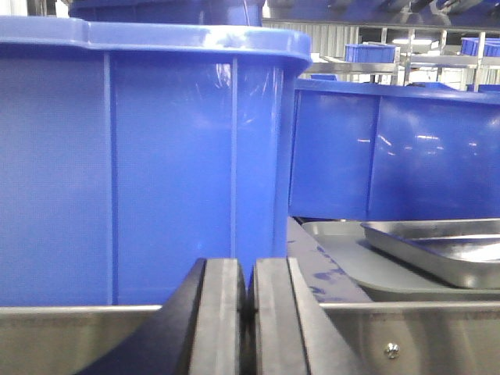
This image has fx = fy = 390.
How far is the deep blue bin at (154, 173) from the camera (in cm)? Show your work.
Actual span ≈ 16.3 cm
Endpoints: (154, 25), (154, 302)
Span in pixels = 302 - 25 = 277 px
Depth = focal length · actual span / span in pixels = 390 · 16.3 / 277 = 22.9 cm
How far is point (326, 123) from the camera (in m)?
0.500
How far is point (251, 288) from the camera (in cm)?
10.1
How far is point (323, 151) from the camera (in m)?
0.503
